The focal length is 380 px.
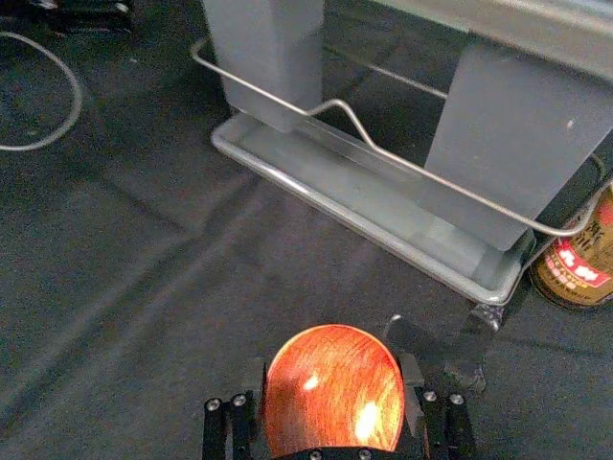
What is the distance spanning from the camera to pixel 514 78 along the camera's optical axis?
135 millimetres

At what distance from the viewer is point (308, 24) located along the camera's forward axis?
0.664ft

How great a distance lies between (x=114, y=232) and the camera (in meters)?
0.272

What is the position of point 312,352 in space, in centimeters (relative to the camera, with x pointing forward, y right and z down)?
(19.5, 0.4, 6.3)

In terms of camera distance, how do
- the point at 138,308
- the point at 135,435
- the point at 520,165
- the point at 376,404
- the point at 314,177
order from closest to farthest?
1. the point at 520,165
2. the point at 376,404
3. the point at 135,435
4. the point at 138,308
5. the point at 314,177

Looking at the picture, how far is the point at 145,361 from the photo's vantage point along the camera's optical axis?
22.5 cm

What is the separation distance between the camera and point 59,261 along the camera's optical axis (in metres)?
0.261

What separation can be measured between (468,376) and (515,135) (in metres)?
0.138

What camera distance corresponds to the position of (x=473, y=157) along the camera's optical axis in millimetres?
173

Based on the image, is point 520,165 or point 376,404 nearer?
point 520,165

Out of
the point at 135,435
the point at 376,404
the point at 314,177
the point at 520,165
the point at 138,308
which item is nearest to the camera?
the point at 520,165

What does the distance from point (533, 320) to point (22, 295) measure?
0.330 metres

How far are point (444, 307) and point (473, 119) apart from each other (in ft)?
0.410

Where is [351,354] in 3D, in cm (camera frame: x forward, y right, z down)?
(19.3, 2.3, 6.3)

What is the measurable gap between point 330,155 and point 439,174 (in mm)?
114

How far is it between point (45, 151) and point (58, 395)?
0.661ft

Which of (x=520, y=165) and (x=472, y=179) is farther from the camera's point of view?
(x=472, y=179)

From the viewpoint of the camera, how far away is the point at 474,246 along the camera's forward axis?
25.0 cm

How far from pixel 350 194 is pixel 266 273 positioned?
0.277 feet

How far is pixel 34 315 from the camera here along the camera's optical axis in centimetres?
24.1

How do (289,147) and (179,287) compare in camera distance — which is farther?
(289,147)

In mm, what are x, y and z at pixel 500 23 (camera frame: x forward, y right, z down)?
(117, 61, -65)

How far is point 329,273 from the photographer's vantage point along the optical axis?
252 millimetres
